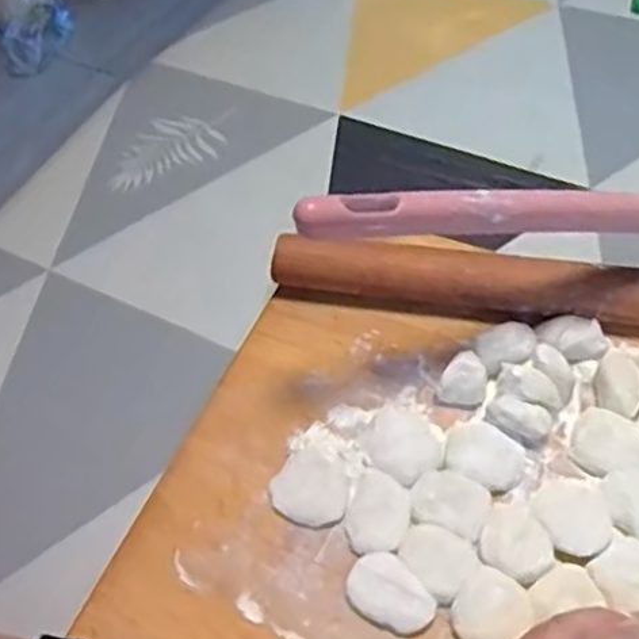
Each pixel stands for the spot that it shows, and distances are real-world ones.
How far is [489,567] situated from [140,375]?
224 millimetres

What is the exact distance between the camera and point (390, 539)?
0.388m

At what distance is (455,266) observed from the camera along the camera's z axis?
1.508 ft

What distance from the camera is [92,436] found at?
470 mm

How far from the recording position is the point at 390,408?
1.425ft

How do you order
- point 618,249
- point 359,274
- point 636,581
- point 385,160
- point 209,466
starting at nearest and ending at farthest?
point 636,581 → point 209,466 → point 359,274 → point 618,249 → point 385,160

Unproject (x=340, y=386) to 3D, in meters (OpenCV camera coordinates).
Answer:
(0.011, 0.036, 0.447)

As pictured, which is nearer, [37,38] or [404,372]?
[404,372]

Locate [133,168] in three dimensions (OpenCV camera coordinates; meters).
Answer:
(-0.135, -0.110, 0.591)

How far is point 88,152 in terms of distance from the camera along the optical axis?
2.004 feet

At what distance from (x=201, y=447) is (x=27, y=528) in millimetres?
109

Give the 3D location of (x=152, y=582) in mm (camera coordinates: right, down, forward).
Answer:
(-77, 122, 380)

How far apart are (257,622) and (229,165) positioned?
0.336m

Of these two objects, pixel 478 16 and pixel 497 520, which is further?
pixel 478 16

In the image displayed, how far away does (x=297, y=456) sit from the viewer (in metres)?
0.417

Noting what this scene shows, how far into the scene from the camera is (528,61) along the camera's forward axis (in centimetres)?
67.5

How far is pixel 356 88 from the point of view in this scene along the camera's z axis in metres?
0.667

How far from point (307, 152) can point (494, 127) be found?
0.458 ft

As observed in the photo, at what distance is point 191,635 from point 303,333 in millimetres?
173

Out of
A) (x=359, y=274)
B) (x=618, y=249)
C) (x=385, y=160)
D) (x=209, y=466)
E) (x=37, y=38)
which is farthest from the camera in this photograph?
(x=37, y=38)

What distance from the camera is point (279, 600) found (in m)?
0.374

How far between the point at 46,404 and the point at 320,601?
19.8cm
